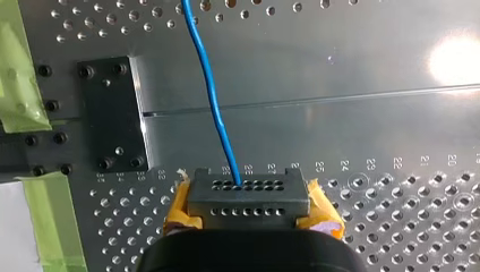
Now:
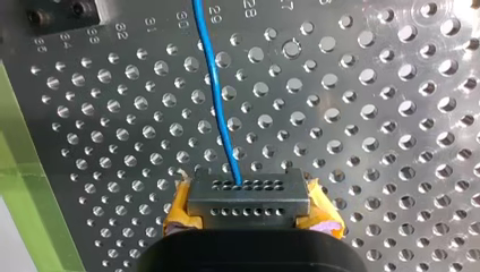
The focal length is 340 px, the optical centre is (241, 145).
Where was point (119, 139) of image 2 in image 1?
[148, 244]
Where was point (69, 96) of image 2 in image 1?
[115, 212]
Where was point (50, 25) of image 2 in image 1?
[112, 167]
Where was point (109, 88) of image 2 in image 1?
[146, 209]
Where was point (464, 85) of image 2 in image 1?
[382, 227]
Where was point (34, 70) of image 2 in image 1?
[92, 193]
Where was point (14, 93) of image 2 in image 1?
[73, 206]
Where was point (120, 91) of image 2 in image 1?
[154, 211]
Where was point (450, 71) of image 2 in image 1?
[372, 218]
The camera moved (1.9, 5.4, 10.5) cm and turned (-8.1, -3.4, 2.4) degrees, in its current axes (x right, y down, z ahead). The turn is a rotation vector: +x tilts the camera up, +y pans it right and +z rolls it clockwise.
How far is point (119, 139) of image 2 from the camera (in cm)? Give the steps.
In image 1: (148, 244)
Lens distortion: small
With the camera's turn undone = (148, 244) rotated by (8.1, 3.4, -2.4) degrees = (175, 196)
Parallax in y = 196 - 139 = 57 px
Pixels from centre = 196 - 145 = 51 px
Depth = (focal length × move down - pixels from centre × move ahead) / parallax = (340 × 5.4 - 51 × 10.5) / 57 = (1836 - 535.5) / 57 = 1300.5 / 57 = 22.8 cm
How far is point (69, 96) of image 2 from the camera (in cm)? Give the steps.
In image 1: (115, 212)
Lens distortion: small
With the camera's turn undone = (115, 212) rotated by (8.1, 3.4, -2.4) degrees = (141, 167)
Parallax in x = 141 - 69 = 72 px
Pixels from centre = 141 - 241 = -100 px
Depth = (focal length × move right - pixels from centre × move ahead) / parallax = (340 × 1.9 - (-100) × 10.5) / 72 = (646 - (-1050)) / 72 = 1696 / 72 = 23.6 cm
